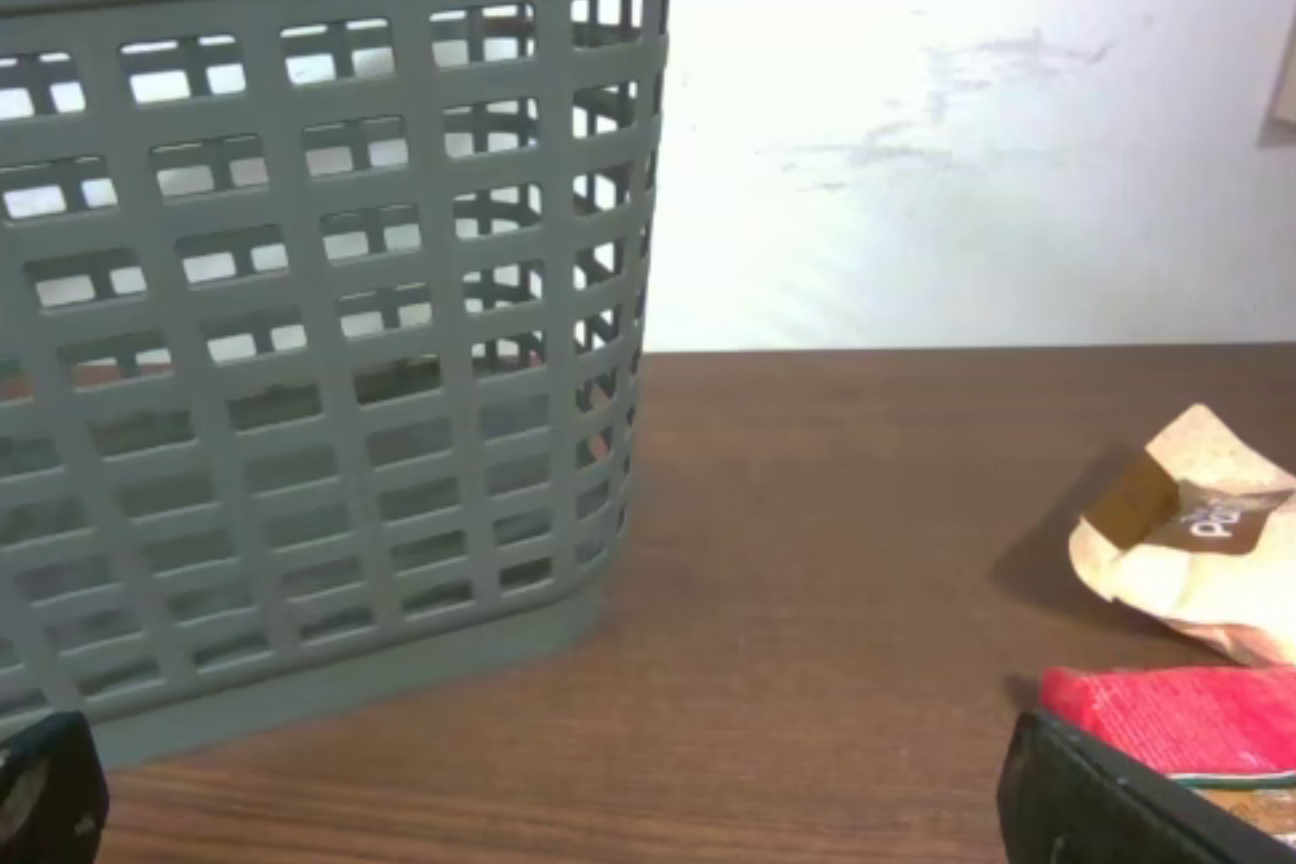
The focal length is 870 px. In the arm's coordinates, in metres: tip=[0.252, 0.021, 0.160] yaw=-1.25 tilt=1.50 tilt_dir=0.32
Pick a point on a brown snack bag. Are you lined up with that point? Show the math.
Brown snack bag: pixel (1270, 564)
Going straight down, the gripper lands: below the image
Error right in the image ≈ 0.259 m
Error up in the image ≈ 0.199 m
Image right, in the arm's axes = (cos(yaw), sin(yaw)) = (cos(-1.25), sin(-1.25)) = (0.315, -0.949)
Image up, in the arm's axes = (-sin(yaw), cos(yaw)) = (0.949, 0.315)
Move = error right * image right + error up * image up = 0.259 * (0.315, -0.949) + 0.199 * (0.949, 0.315) = (0.270, -0.183) m
Goal = tip + move = (0.252, 0.021) + (0.270, -0.183) = (0.522, -0.162) m
Distance to move = sqrt(0.270^2 + (-0.183)^2) = 0.326 m
Lined up (within 0.02 m)? 0.326 >= 0.02, so no
